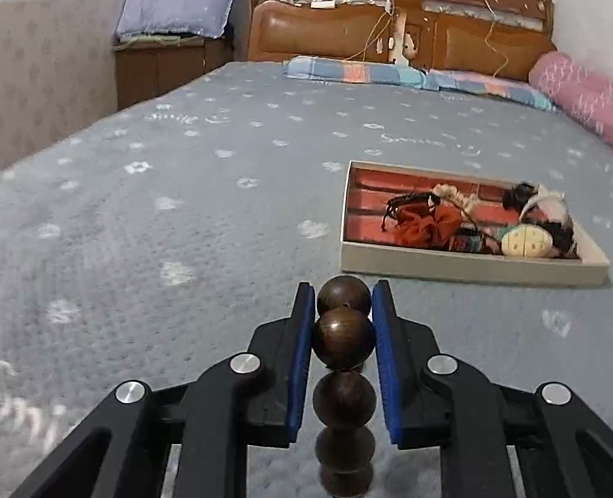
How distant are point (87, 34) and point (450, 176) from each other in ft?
6.247

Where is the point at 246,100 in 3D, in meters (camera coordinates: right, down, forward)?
(-0.191, -0.451, 1.082)

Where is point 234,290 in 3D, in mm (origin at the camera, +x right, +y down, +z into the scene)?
(-69, 41, 357)

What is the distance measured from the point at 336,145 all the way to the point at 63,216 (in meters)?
0.531

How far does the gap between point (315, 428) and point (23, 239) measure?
15.97 inches

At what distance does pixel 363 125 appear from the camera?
899 mm

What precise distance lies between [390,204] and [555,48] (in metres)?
2.036

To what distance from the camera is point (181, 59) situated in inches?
67.06

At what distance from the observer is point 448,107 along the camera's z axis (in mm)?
1206

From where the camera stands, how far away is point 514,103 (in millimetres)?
1426

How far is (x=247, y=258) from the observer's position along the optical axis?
402 mm

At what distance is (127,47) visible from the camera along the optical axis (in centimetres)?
167.5

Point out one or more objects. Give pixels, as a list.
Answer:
- wooden bead bracelet [344, 398]

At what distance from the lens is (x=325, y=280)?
0.380 m

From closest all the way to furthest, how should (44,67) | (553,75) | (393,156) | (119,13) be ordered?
(393,156) < (44,67) < (553,75) < (119,13)

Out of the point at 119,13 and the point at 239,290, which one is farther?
the point at 119,13

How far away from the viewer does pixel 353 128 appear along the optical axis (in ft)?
2.849
